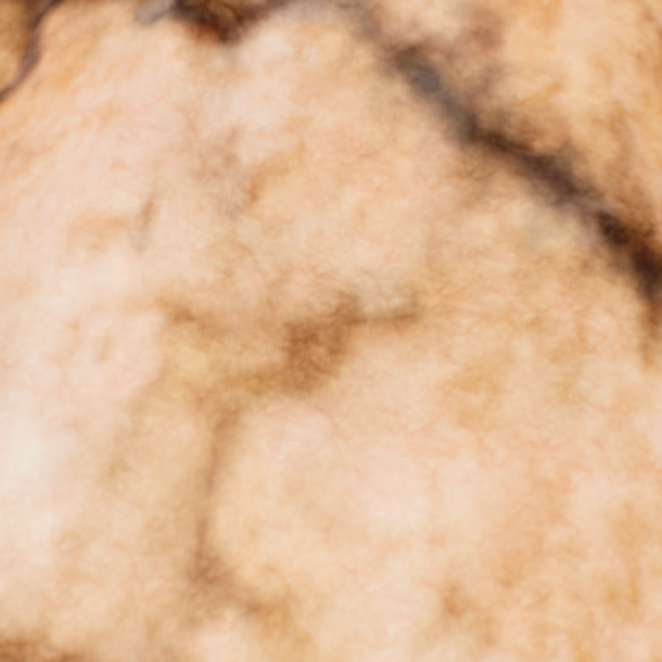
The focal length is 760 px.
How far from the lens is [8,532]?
1887 millimetres

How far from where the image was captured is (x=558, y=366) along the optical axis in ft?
7.39

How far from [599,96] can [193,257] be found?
1.55 meters

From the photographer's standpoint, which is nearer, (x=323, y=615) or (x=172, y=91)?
(x=323, y=615)

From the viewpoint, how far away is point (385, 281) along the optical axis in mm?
2269

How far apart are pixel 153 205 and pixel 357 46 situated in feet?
2.99

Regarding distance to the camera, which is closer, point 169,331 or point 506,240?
point 169,331

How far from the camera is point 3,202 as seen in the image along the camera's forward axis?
244 cm

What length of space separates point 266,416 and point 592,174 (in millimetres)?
1361

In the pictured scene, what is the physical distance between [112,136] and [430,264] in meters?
1.07

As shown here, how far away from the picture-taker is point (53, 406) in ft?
6.57

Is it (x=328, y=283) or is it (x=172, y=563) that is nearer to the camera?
(x=172, y=563)

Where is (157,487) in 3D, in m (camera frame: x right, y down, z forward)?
(-0.45, 0.40, 1.98)

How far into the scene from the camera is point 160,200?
7.36 feet

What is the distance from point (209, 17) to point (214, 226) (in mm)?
789

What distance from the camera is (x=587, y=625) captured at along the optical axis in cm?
204

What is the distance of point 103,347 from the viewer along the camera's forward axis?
2.07 meters

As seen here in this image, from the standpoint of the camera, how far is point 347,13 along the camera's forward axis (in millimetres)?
2584

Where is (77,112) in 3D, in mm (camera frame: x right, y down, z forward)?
(-860, -740, 2482)

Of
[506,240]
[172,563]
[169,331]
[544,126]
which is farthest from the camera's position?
[544,126]

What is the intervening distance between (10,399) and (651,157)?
7.38 feet

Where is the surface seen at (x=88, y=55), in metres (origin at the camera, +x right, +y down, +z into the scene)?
(-0.87, -0.99, 2.62)

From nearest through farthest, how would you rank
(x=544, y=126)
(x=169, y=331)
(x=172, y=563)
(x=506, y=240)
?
(x=172, y=563)
(x=169, y=331)
(x=506, y=240)
(x=544, y=126)
